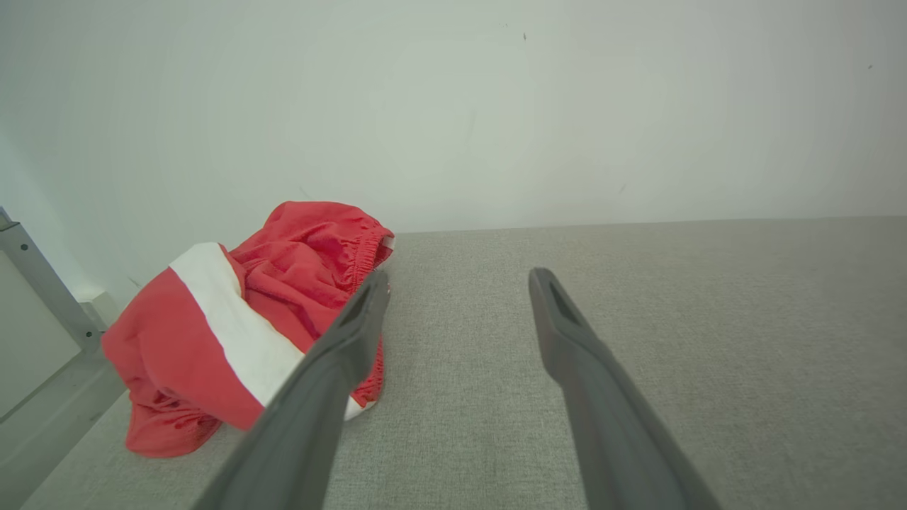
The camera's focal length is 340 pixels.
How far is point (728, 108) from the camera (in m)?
0.538
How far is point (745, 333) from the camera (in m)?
0.274
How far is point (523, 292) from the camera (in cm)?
33.8
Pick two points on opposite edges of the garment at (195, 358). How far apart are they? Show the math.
Real size: about 24.8 cm
Edges: (126, 444), (321, 202)
Size in pixels = sqrt((321 - 126)^2 + (444 - 202)^2) = 311 px
